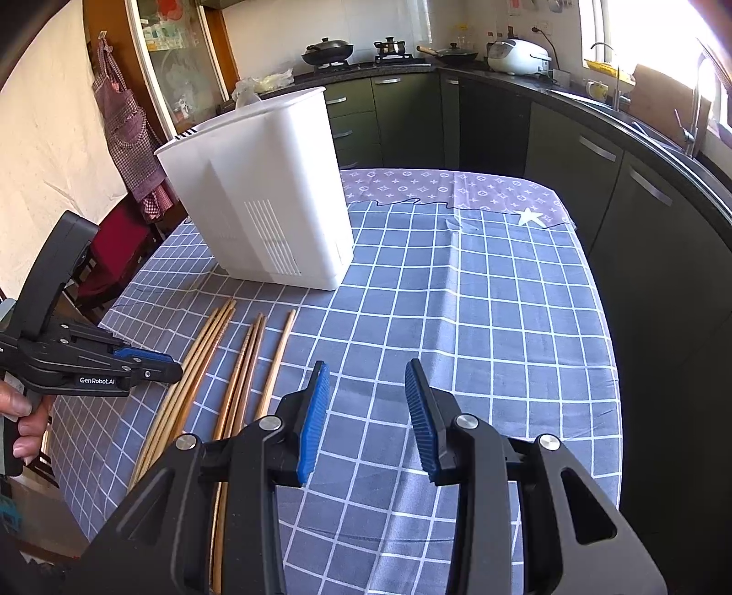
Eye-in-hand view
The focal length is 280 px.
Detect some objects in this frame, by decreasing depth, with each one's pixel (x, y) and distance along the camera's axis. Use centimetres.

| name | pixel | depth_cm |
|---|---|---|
| clear plastic bag | [271, 83] | 129.9 |
| wooden chopstick | [163, 409] | 18.3 |
| wooden chopstick | [262, 409] | 17.8 |
| white plastic bin | [260, 183] | 16.4 |

